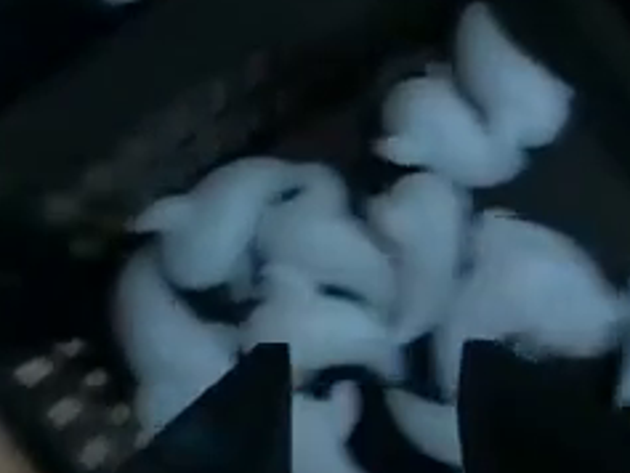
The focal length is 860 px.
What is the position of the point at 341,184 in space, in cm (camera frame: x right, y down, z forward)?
(0.5, -1.0, 16.7)

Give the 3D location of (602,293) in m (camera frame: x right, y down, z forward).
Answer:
(0.058, 0.011, 0.176)

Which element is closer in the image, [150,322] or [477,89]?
[150,322]

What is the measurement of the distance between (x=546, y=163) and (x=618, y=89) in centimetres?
2.3

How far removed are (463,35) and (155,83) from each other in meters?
0.08

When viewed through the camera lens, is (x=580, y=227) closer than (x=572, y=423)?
No

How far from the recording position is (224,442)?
0.249 ft

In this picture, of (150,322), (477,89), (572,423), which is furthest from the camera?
(477,89)

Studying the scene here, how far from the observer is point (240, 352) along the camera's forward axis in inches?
5.89

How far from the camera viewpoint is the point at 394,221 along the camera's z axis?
0.518 ft

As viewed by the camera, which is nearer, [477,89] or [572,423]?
[572,423]

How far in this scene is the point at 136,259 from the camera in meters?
0.15

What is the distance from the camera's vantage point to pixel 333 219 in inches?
6.31

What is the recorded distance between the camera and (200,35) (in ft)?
0.41

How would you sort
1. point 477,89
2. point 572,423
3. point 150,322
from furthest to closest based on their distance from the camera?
point 477,89 > point 150,322 > point 572,423

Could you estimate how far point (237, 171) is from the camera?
0.16m

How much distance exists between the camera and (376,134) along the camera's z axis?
0.566 feet

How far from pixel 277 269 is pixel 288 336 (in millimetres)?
12

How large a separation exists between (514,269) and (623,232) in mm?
30

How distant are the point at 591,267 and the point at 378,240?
4.9 cm

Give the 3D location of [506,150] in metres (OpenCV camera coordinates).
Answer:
(0.038, -0.017, 0.171)

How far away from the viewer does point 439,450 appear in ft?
0.52

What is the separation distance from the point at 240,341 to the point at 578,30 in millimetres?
100
